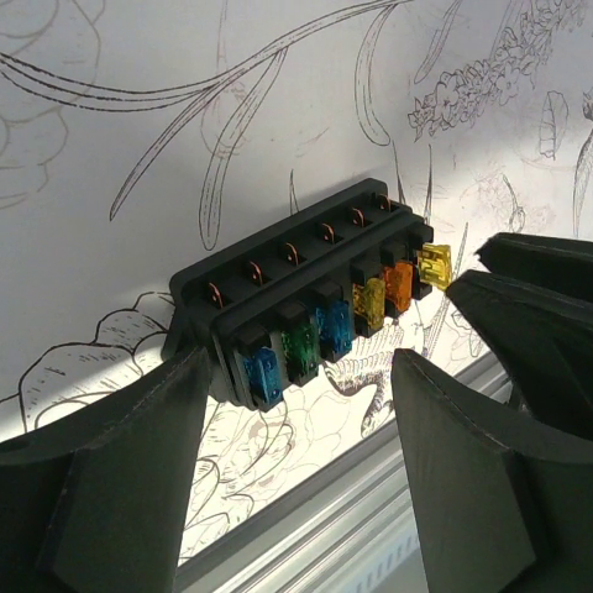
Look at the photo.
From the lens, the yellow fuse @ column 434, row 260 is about 176 mm away.
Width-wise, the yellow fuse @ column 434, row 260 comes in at 11 mm.
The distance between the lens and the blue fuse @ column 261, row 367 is 139 mm.
